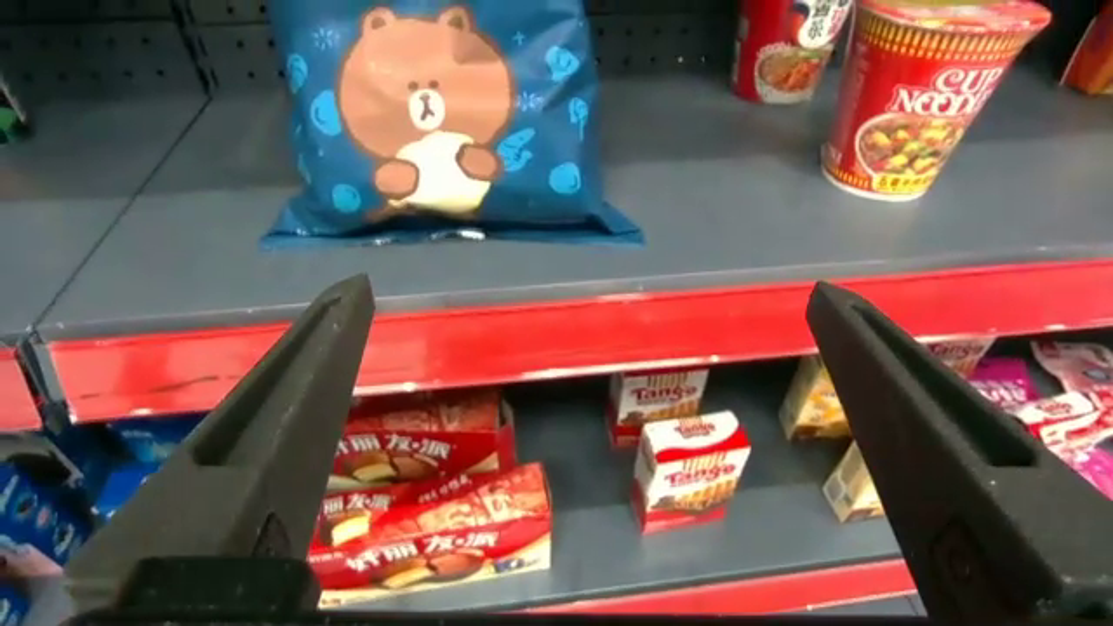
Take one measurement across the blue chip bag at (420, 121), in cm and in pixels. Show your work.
True span ~ 15.8 cm
Opposite edges: (293, 121), (597, 121)
Span in the image = 597 - 293 = 304 px
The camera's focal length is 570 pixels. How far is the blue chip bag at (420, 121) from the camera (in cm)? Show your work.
Distance from the camera = focal length * true span / span in the image = 570 * 15.8 / 304 = 29.6 cm
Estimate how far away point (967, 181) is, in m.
0.38
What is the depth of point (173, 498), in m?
0.07
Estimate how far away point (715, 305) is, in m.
0.30
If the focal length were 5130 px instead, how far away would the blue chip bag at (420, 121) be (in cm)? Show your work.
Distance from the camera = focal length * true span / span in the image = 5130 * 15.8 / 304 = 266.6 cm
